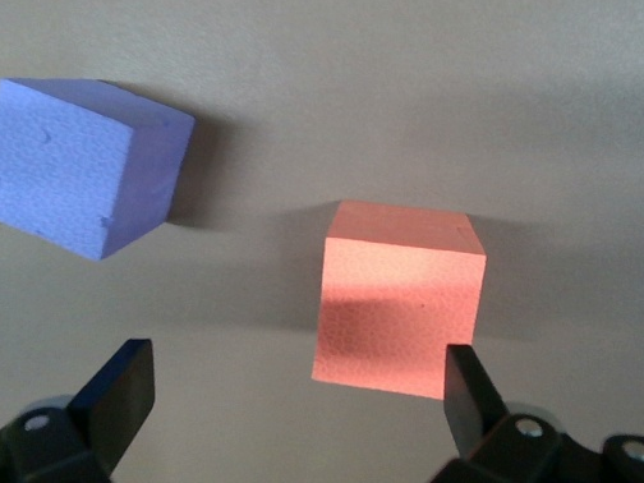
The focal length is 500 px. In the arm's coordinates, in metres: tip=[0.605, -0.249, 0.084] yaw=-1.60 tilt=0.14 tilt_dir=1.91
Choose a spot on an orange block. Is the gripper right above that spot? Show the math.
Orange block: at (399, 299)
Where the gripper would land: (314, 331)
Error right in the picture: about 0.033 m
Error up in the picture: about 0.014 m
Picture right, in the arm's axes = (cos(yaw), sin(yaw)) = (cos(-1.60), sin(-1.60)) = (-0.029, -1.000)
Picture up, in the arm's axes = (-sin(yaw), cos(yaw)) = (1.000, -0.029)
Move = error right * picture right + error up * picture up = 0.033 * (-0.029, -1.000) + 0.014 * (1.000, -0.029) = (0.013, -0.033) m
Goal = tip + move = (0.605, -0.249) + (0.013, -0.033) = (0.618, -0.282) m
Distance to move = sqrt(0.013^2 + (-0.033)^2) = 0.035 m
Lined up (within 0.02 m)? 0.035 >= 0.02, so no
